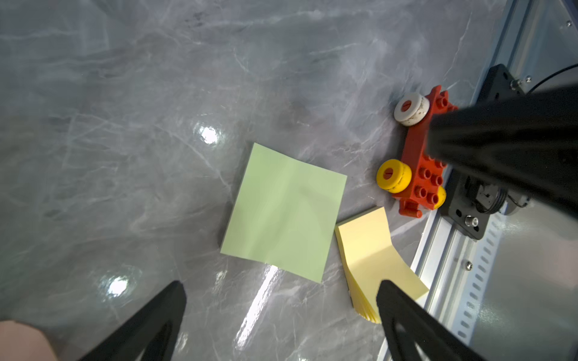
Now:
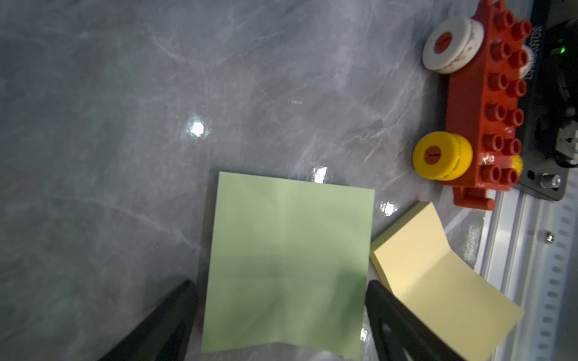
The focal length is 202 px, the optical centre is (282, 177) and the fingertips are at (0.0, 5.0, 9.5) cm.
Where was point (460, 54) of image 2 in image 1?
[414, 115]
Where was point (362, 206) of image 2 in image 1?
[336, 187]
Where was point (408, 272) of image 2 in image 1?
[359, 250]
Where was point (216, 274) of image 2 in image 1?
[238, 206]
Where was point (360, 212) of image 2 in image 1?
[334, 190]
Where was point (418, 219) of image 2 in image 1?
[372, 214]
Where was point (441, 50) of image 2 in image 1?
[404, 110]
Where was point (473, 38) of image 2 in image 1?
[422, 107]
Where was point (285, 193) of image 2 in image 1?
[290, 167]
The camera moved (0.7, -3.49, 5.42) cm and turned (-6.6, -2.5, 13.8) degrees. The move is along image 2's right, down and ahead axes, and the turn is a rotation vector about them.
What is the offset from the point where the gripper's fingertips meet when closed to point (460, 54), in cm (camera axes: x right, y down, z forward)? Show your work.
In image 1: (414, 115)
Lens distortion: small
Without the rotation = (414, 115) rotated by (6.6, 2.5, -13.8) degrees = (411, 52)
Shift in x = 411 - 460 = -49 px
Pixels from centre = 411 - 282 = 129 px
Depth = (focal length × move right - pixels from centre × move ahead) / shift = (202 × 0.7 - 129 × 5.42) / (-49) = (141.4 - 699.18) / (-49) = -557.78 / (-49) = 11.4 cm
Right of the camera ≈ 10.1 cm
Down from the camera ≈ -6.5 cm
Offset = (right, down, depth) - fingertips = (10.1, -6.5, 11.4) - (0.0, 5.0, 9.5) = (10.1, -11.5, 1.9) cm
Would the fingertips close on that exact spot? no
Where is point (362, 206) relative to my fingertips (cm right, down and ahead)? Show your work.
In image 1: (336, 187)
Lens distortion: small
Without the rotation = (336, 187) rotated by (6.6, 2.5, -13.8) degrees = (344, 149)
Shift in y = 149 - 206 = -57 px
Pixels from centre = 149 - 177 = -28 px
Depth = (focal length × move down - pixels from centre × move ahead) / shift = (202 × (-3.49) - (-28) × 5.42) / (-57) = (-704.98 - (-151.76)) / (-57) = -553.22 / (-57) = 9.7 cm
Right of the camera = (x - centre x) × depth / focal length = (362 - 282) × 9.7 / 202 = 3.8 cm
Down from the camera = (y - centre y) × depth / focal length = (206 - 177) × 9.7 / 202 = 1.4 cm
Offset = (right, down, depth) - fingertips = (3.8, 1.4, 9.7) - (0.0, 5.0, 9.5) = (3.8, -3.6, 0.2) cm
Would the fingertips close on that exact spot? no
